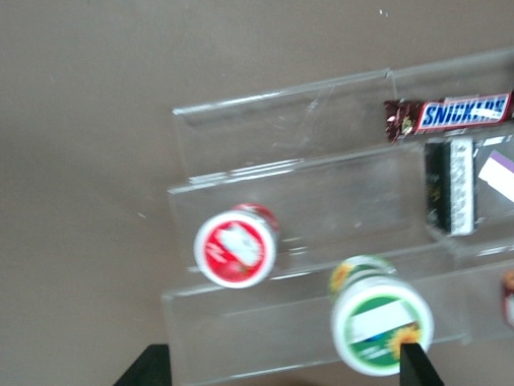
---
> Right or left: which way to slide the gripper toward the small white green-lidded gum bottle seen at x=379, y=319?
Pretty sure it's right.
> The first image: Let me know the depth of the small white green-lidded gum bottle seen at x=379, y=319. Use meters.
0.224 m, roughly.
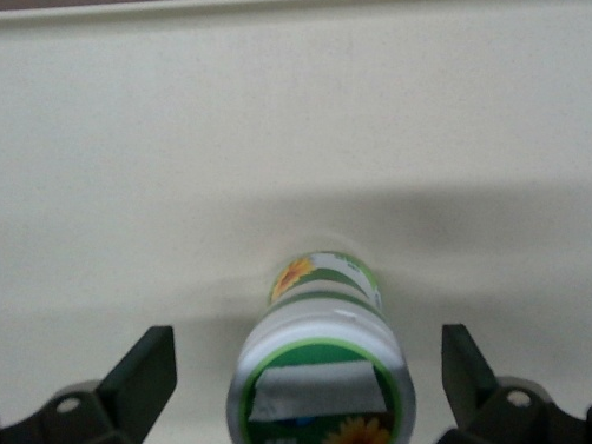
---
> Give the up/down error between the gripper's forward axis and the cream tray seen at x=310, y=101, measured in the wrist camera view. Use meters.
0.078 m up in the tool frame.
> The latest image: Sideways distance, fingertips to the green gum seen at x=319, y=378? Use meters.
Estimate: 0.005 m right.
